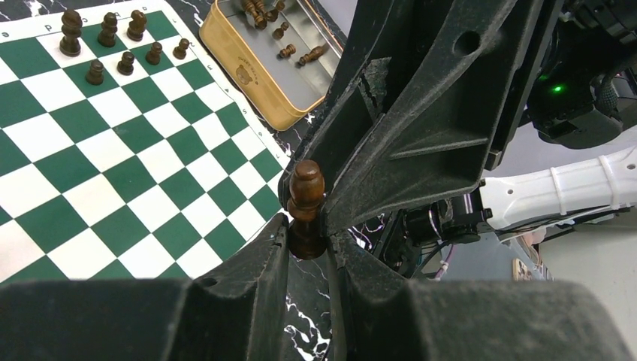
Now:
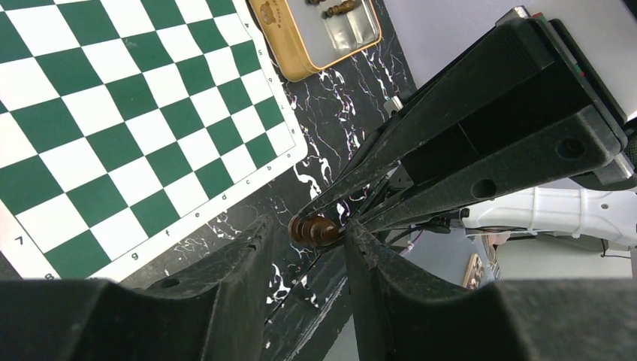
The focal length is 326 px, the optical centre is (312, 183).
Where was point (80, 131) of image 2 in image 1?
[84, 222]
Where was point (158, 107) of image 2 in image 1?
[157, 183]
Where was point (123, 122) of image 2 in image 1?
[125, 204]
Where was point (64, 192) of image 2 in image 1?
hidden
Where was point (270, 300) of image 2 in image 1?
[311, 357]
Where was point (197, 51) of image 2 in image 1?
[184, 123]
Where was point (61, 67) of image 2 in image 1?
[59, 166]
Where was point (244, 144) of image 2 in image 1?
[248, 199]
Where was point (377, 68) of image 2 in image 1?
hidden
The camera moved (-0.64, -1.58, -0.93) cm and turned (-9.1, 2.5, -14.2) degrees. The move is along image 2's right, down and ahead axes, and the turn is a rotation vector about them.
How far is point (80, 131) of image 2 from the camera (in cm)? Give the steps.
Same point in image 1: (84, 222)
Lens distortion: small
Corrected for the turn = (84, 222) rotated by (9.1, -2.5, 14.2) degrees = (64, 110)
Disparity in y = 110 - 131 = -21 px
Pixels from centre = 110 - 183 = -73 px
Depth = (focal length * move down - pixels from centre * move ahead) / disparity = (326 * (-1.58) - (-73) * (-0.93)) / (-21) = (-515.08 - 67.89) / (-21) = -582.97 / (-21) = 27.8 cm
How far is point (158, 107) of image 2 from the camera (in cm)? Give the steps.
Same point in image 1: (157, 183)
Lens distortion: small
Corrected for the turn = (157, 183) rotated by (9.1, -2.5, 14.2) degrees = (147, 89)
Disparity in y = 89 - 107 = -18 px
Pixels from centre = 89 - 183 = -94 px
Depth = (focal length * move down - pixels from centre * move ahead) / disparity = (326 * (-1.58) - (-94) * (-0.93)) / (-18) = (-515.08 - 87.42) / (-18) = -602.5 / (-18) = 33.5 cm
